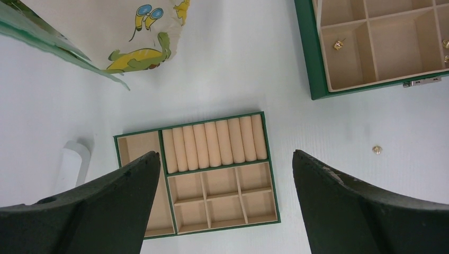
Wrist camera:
> Which direction on screen, down or up, brings the green jewelry box at column 215, row 192 to the tan-lined divider tray at column 136, row 145?
Up
> which way do i move the gripper sideways to get away from the tan-lined divider tray at column 136, row 145?
Right
> The green jewelry box at column 215, row 192 is fixed in place; which horizontal direction should the tan-lined divider tray at column 136, row 145 be shifted to reach it?
Right
